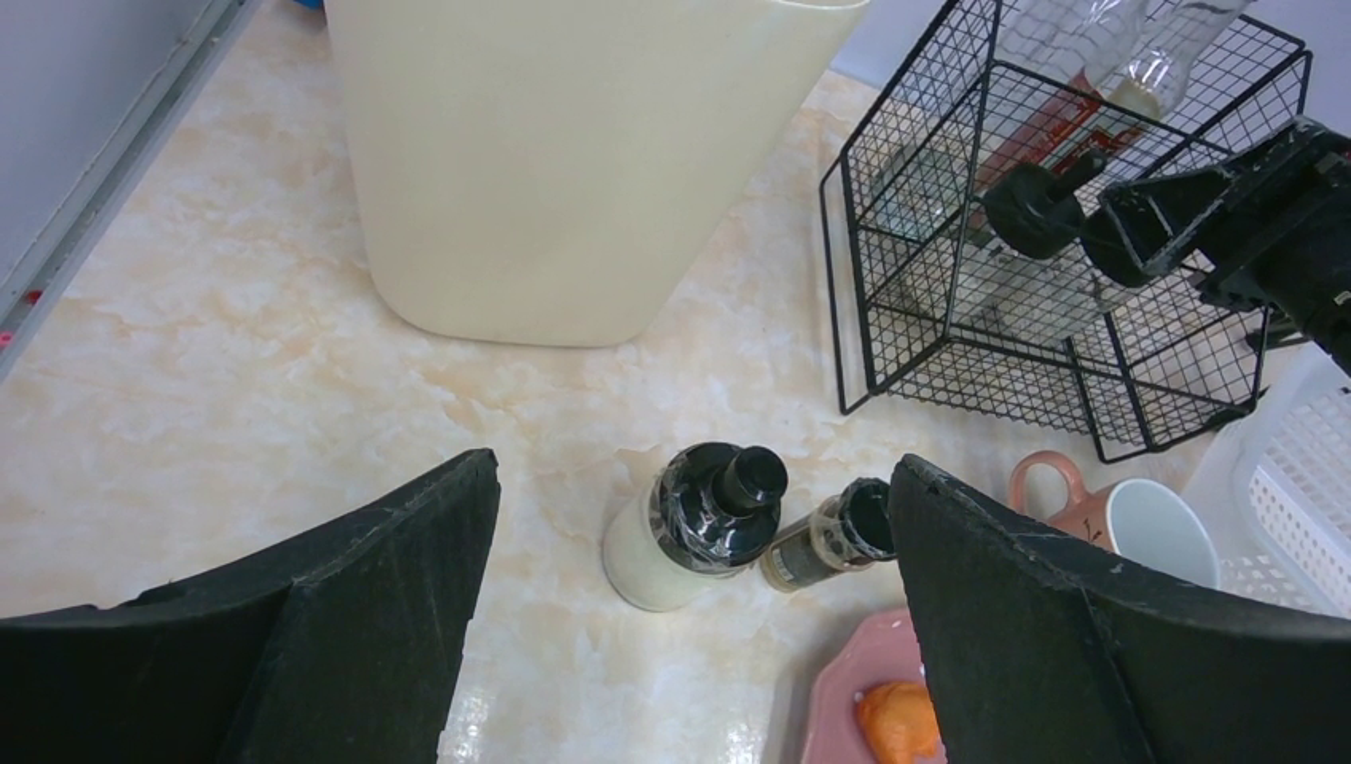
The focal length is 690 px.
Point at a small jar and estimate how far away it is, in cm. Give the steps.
Position in the image: (832, 545)
Endpoints: (819, 508), (839, 574)
Size in the image = sqrt((839 - 819)^2 + (574 - 508)^2) = 69 px
Actual size: about 3.6 cm
Distance = focal length * actual size / size in the image = 690 * 3.6 / 69 = 36.0 cm
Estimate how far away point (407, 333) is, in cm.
41.0
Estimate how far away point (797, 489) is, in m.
0.452
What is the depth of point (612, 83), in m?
0.239
